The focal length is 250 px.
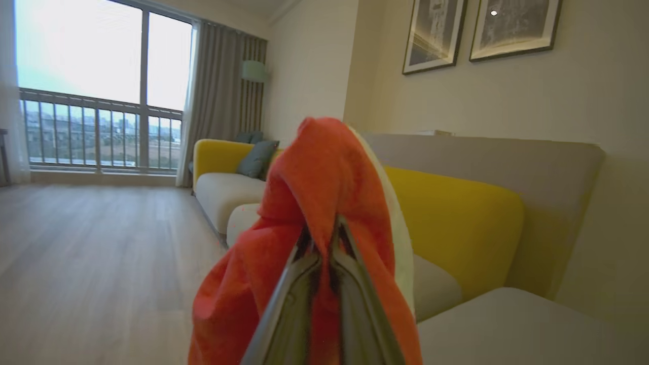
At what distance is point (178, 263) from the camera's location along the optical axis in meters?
1.344

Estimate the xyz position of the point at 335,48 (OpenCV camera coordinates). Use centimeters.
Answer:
(10.4, -117.2, 219.4)

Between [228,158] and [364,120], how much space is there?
4.755ft

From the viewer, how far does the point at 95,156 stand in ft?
9.557

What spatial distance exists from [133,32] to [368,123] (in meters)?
3.019

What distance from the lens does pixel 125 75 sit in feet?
9.602

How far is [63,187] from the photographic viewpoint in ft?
8.055

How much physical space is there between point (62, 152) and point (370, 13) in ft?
11.634

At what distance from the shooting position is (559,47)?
3.512 ft

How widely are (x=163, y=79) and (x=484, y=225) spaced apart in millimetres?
3748

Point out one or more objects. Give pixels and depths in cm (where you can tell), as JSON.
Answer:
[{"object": "red garment", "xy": [324, 178]}, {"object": "yellow sofa", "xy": [456, 217]}, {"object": "grey seat", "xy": [506, 324], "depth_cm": 53.7}]

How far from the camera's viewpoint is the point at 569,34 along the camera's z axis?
1042 millimetres

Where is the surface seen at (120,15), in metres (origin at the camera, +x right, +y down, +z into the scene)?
(-2.274, -1.879, 2.708)

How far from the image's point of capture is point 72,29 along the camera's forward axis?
255.7 centimetres

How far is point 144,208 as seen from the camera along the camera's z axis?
213.6 centimetres

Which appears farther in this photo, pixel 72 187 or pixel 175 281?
pixel 72 187

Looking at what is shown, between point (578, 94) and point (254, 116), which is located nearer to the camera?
point (578, 94)

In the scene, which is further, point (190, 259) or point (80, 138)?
point (80, 138)
